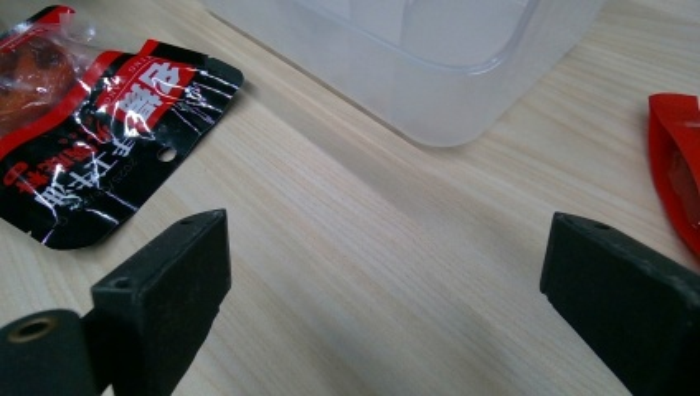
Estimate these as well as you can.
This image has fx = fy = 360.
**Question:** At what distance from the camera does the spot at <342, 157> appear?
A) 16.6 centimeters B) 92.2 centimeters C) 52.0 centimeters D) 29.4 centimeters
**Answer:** A

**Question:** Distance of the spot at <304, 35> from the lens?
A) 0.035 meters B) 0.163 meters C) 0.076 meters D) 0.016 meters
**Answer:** B

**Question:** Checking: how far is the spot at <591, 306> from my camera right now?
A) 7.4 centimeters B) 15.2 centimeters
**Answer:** A

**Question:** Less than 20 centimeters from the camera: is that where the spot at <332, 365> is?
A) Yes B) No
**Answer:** A

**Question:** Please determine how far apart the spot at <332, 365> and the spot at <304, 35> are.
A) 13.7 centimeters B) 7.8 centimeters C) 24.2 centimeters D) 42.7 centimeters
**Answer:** A

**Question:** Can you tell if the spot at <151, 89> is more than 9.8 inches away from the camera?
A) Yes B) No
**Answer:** B

